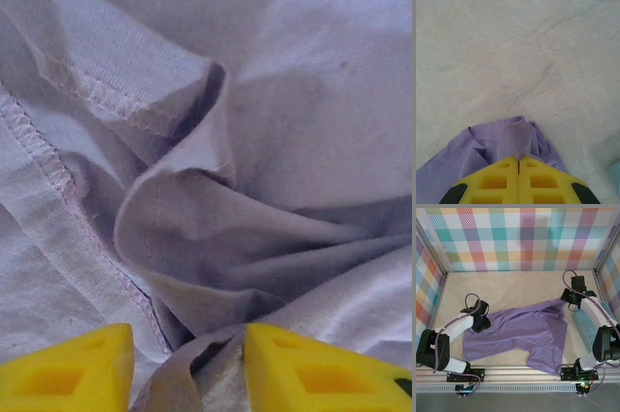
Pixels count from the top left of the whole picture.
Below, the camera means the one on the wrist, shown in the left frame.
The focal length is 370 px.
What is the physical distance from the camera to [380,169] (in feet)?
0.42

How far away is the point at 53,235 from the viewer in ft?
0.37

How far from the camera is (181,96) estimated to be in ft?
0.34

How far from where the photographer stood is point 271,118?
0.12m

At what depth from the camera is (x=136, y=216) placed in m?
0.11

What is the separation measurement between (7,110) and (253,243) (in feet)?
0.27

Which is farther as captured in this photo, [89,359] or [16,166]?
[16,166]

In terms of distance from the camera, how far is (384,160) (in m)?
0.13

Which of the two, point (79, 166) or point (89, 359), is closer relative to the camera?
point (89, 359)

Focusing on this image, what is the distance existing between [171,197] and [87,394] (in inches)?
2.46

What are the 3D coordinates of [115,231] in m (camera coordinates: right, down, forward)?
(-0.027, 0.008, 0.108)

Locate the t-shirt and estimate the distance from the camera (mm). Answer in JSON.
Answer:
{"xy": [313, 119], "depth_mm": 119}

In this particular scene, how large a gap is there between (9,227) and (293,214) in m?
0.09

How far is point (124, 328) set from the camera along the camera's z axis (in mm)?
84

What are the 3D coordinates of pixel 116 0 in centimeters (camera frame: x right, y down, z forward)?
(-2.5, -5.7, 10.0)

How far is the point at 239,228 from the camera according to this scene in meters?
0.12

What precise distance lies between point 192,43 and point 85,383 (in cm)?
9.1

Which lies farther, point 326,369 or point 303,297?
point 303,297
